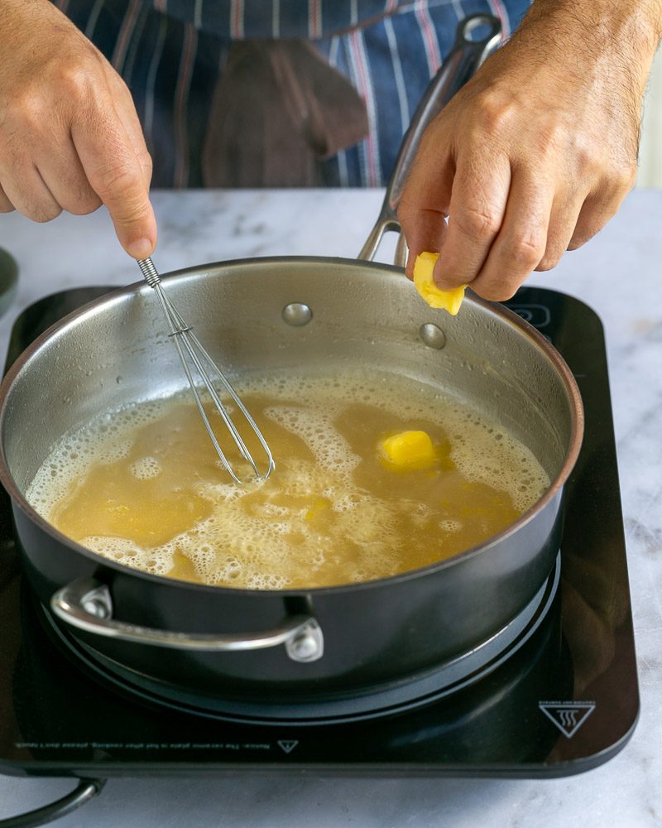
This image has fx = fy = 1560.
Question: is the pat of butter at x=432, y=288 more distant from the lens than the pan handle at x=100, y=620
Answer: Yes

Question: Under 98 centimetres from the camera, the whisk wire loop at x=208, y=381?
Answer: Yes

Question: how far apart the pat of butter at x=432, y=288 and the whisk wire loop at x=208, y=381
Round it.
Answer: ~12 centimetres

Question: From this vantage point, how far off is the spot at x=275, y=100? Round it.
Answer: Roughly 100 centimetres from the viewpoint.

